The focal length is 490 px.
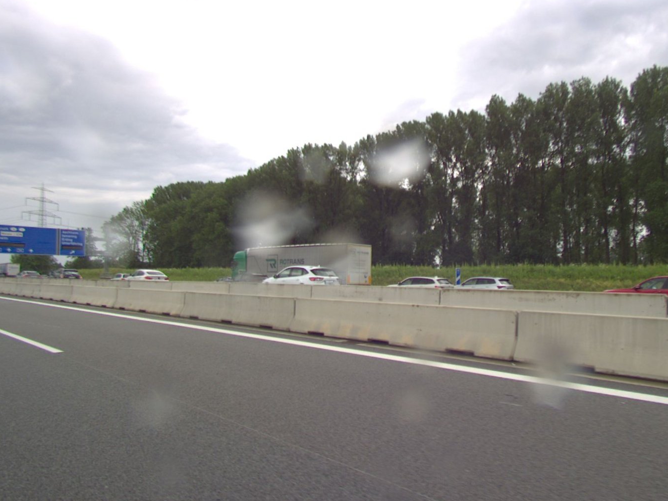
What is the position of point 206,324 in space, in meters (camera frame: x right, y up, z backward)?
(-3.64, -2.07, -14.60)

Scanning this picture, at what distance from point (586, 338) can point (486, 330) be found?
169 cm

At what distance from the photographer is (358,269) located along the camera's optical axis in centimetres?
3562

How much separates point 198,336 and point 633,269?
139 feet

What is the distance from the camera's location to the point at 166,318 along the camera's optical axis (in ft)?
54.6

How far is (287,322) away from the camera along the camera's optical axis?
40.6 feet

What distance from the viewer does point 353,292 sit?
17.2 metres

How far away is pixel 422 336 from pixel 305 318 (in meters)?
3.63

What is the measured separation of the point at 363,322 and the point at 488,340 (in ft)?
10.1

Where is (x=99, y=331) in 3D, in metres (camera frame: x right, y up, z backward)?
(-5.92, -2.00, -13.12)

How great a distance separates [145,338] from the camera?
11635mm

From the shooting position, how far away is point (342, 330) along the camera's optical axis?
10870mm

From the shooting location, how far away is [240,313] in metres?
14.2

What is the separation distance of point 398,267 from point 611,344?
5702 centimetres

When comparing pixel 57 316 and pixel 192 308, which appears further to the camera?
pixel 57 316

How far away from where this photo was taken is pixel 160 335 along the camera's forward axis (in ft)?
39.6

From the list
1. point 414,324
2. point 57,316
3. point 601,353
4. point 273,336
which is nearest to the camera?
point 601,353

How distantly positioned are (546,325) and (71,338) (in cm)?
1001

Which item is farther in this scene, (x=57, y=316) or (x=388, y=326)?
(x=57, y=316)

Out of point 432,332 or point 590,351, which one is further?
point 432,332

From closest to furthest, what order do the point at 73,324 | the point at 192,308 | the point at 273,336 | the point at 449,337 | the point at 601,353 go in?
1. the point at 601,353
2. the point at 449,337
3. the point at 273,336
4. the point at 73,324
5. the point at 192,308

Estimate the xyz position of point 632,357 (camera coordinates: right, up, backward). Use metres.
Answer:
(4.12, -1.43, -6.46)

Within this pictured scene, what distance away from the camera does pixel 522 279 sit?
4858 cm
